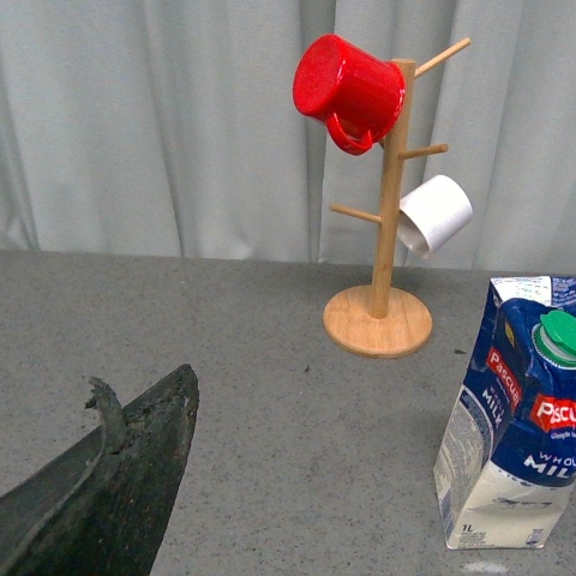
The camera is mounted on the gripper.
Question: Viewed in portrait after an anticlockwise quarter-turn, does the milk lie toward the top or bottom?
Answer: Top.

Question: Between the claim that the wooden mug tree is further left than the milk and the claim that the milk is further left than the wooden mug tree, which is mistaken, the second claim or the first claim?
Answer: The second claim.

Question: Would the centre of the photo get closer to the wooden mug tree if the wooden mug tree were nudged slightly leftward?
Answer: Yes.

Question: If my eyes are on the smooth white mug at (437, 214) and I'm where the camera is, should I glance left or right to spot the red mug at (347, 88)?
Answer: Left.

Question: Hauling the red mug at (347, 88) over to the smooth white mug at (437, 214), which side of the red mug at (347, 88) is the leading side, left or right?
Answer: Right.

